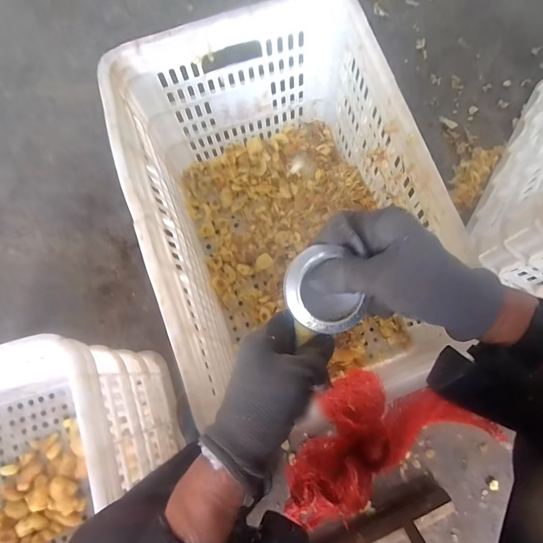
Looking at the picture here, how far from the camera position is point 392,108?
0.459 metres

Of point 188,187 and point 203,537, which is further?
point 188,187

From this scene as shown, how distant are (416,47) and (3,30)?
36.75 inches

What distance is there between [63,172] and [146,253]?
49.4 centimetres

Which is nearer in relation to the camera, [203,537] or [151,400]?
[203,537]

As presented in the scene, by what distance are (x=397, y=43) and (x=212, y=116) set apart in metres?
0.479

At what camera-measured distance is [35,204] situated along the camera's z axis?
2.514ft

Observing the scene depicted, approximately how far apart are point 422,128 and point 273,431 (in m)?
0.757

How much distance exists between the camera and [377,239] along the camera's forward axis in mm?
230

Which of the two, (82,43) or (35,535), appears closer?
(35,535)

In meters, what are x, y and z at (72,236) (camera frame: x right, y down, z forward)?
(-0.392, -0.066, 0.742)

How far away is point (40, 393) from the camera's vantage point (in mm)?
654

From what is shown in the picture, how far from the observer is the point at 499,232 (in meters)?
0.528

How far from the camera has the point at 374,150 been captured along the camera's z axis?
0.556 m

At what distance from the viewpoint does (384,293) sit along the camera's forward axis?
0.220 meters

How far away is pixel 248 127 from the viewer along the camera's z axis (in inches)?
27.34

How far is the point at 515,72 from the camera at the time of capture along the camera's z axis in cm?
78.1

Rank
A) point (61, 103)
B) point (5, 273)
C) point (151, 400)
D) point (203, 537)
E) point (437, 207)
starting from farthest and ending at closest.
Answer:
point (61, 103)
point (5, 273)
point (151, 400)
point (437, 207)
point (203, 537)

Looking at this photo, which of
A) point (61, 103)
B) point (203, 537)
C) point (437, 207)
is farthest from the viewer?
point (61, 103)

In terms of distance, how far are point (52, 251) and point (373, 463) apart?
693 millimetres

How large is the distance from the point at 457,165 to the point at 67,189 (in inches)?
31.48

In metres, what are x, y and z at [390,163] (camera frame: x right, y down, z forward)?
(0.171, -0.152, 0.514)

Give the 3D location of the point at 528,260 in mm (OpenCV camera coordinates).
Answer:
(376, -15, 504)
